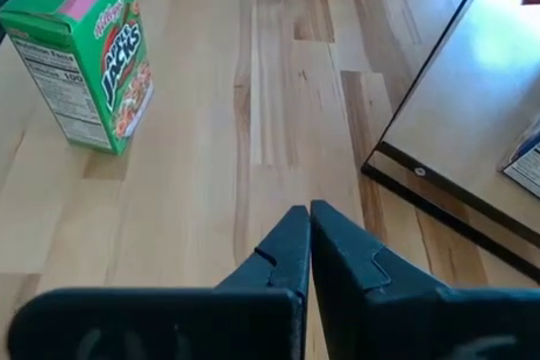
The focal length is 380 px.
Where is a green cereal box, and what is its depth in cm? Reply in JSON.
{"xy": [70, 18], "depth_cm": 19.7}
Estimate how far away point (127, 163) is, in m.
0.29
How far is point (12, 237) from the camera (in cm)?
25.0
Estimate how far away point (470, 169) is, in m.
0.27
